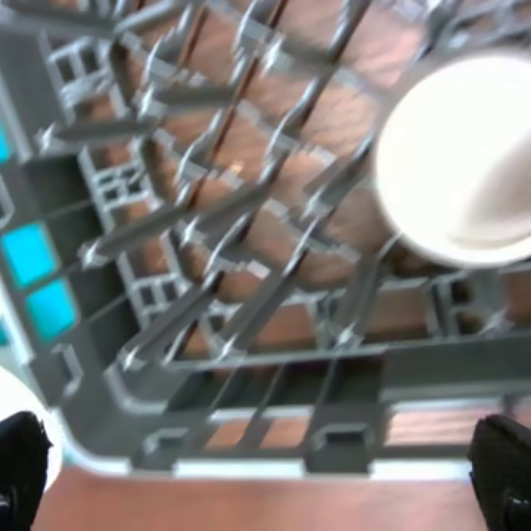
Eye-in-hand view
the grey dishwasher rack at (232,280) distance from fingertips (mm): 194
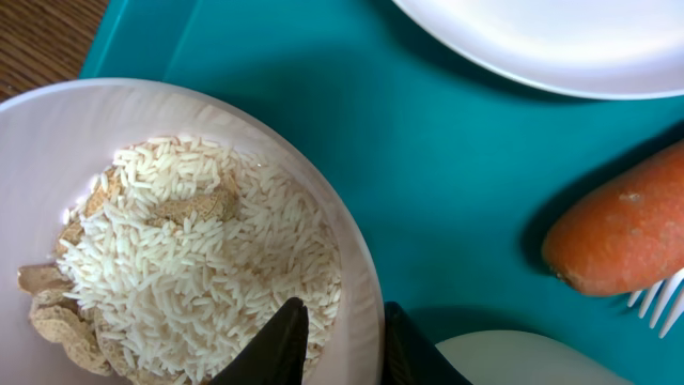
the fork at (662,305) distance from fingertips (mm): 117
